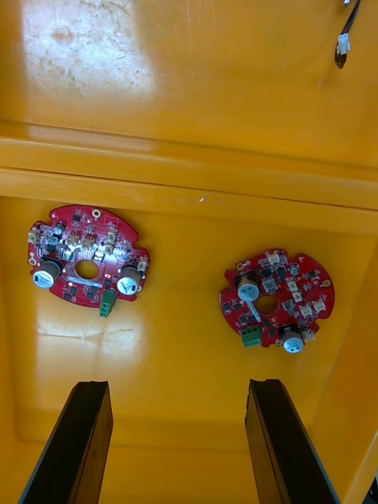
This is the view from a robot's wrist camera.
Pulling a string tight with the green connector block at (108,300) as the anchor and the green terminal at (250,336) as the far end, which way does it stretch in the image, left or right?

right

In the sentence 'the green terminal is ___ than the circuit board at (301,291)', which word makes the sentence false, bigger or smaller?

bigger

Would nudging the green terminal rightward in the camera's view give it more room from the green connector block at (108,300)?

yes

If a slot were cut just big enough for the green terminal to pass through lying flat, could the circuit board at (301,291) also pass through it?

no

